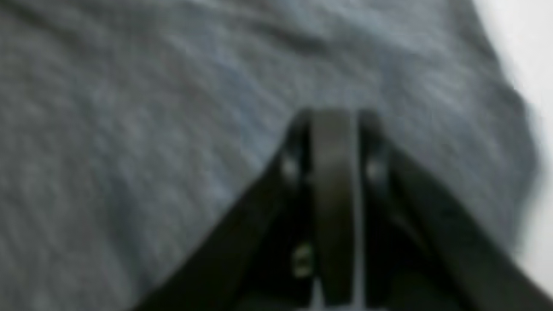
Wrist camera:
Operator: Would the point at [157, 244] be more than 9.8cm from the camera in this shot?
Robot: Yes.
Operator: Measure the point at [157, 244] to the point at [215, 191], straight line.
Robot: 2.5cm.
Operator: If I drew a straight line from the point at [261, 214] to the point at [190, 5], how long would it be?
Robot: 10.7cm.
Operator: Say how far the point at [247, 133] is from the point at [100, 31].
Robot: 5.7cm.
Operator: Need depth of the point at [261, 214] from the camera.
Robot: 8.5cm.
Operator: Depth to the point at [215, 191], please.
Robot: 16.1cm.
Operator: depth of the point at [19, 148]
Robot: 16.2cm.
